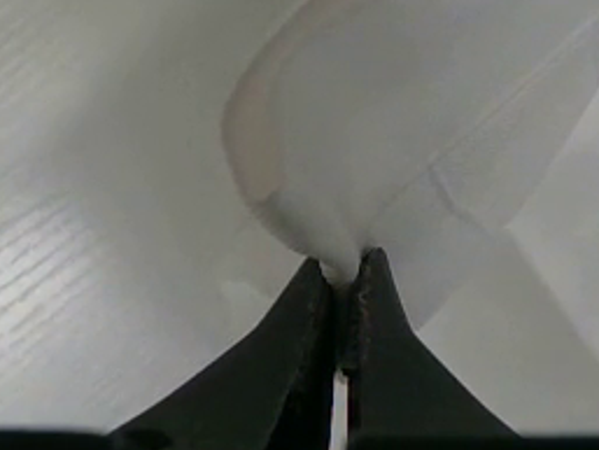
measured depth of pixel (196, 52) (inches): 11.8
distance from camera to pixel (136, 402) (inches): 12.4
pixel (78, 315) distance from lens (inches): 12.1
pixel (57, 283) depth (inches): 12.0
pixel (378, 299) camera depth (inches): 4.7
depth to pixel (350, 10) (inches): 12.0
